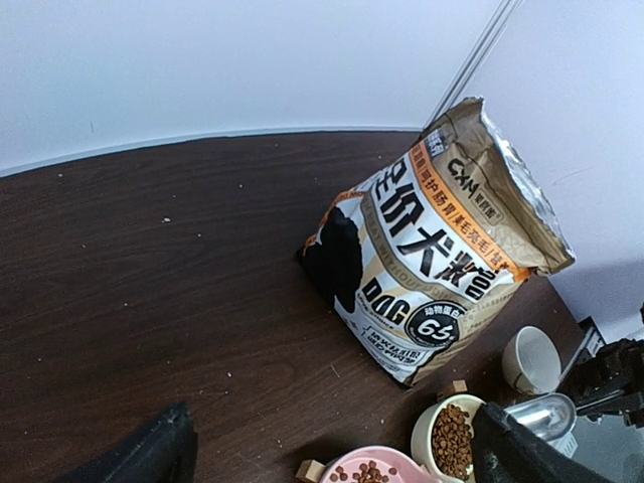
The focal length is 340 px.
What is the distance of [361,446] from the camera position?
1.166 feet

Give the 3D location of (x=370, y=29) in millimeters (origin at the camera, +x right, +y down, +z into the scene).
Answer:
(81, -445, 578)

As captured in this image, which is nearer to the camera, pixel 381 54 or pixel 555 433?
pixel 555 433

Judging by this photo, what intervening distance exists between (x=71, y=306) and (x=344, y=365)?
0.350m

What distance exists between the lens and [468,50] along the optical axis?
74.9cm

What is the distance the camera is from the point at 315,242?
17.20 inches

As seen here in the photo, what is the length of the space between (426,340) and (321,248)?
0.166 meters

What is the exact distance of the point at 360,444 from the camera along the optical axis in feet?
1.170

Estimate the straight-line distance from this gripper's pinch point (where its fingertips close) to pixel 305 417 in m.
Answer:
0.299

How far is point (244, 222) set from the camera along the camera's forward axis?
19.34 inches

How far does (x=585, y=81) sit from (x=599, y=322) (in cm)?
59.4

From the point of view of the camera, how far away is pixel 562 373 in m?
0.540

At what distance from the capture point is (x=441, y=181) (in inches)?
10.33

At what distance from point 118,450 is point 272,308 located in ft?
1.204

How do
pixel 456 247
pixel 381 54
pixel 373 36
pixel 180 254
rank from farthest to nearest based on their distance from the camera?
pixel 381 54 > pixel 373 36 > pixel 180 254 > pixel 456 247

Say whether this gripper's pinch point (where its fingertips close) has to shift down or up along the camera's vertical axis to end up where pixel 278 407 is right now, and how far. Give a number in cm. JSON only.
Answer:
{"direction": "down", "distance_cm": 12.3}

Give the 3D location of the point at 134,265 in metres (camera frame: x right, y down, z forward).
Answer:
(-0.253, 0.017, 0.387)

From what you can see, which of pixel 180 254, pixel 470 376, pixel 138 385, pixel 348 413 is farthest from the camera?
pixel 470 376

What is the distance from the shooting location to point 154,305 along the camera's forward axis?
36.8cm

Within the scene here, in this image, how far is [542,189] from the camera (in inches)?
28.95

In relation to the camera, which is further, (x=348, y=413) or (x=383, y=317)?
(x=348, y=413)

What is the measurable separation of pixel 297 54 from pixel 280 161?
8.18 inches

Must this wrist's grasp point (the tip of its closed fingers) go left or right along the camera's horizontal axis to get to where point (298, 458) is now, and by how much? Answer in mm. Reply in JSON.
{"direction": "left", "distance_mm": 36}

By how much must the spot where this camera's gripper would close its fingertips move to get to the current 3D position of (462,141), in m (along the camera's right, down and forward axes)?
(0.105, -0.142, 0.156)

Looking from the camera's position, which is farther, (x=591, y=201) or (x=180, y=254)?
(x=591, y=201)

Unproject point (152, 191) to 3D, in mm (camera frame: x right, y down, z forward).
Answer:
(-271, -91, 463)

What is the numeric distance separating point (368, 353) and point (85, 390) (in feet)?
1.159
